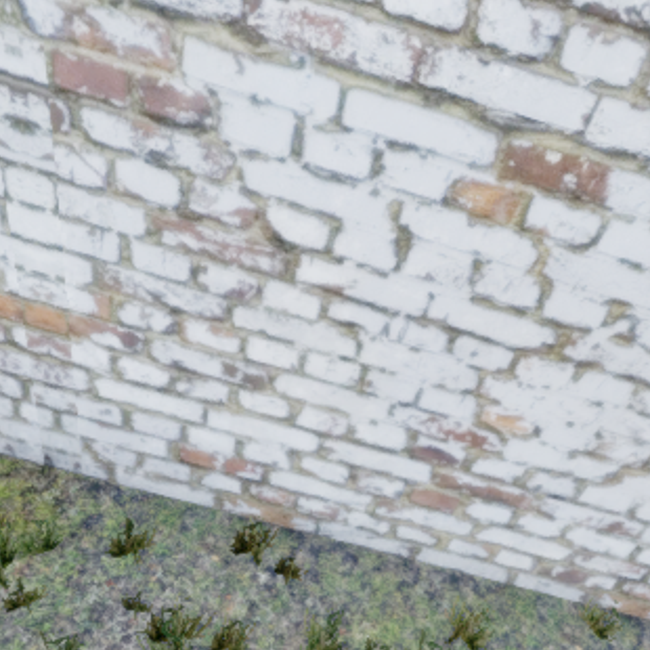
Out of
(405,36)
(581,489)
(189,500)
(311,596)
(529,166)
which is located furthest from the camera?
(189,500)

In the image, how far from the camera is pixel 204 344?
4446 millimetres

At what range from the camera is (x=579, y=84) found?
3.01m

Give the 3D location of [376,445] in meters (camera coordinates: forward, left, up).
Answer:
(4.69, -0.39, -0.87)

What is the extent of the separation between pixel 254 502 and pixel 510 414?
2.25 meters

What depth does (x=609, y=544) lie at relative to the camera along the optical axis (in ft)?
15.9

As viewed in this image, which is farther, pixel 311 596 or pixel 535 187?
pixel 311 596

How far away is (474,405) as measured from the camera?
4.28 m

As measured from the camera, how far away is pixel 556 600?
5.35 metres

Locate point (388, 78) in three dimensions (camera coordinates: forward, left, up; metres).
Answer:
(3.20, -0.32, 1.12)

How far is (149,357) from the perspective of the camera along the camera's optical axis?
461 cm

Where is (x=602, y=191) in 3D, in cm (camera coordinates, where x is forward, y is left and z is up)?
(327, -140, 65)

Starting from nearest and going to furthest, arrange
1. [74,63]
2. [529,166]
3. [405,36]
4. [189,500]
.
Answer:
[405,36]
[529,166]
[74,63]
[189,500]

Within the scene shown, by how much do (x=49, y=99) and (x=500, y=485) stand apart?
143 inches

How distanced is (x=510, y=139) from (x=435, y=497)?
9.09 ft

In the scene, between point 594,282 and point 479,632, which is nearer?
point 594,282

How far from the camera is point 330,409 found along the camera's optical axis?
4570 mm

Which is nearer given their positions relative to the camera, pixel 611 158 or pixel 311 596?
pixel 611 158

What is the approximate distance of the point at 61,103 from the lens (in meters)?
3.65

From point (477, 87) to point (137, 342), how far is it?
2680mm

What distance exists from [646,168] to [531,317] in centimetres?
102

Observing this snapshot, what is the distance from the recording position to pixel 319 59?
3223 mm

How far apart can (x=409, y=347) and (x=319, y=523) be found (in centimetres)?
203
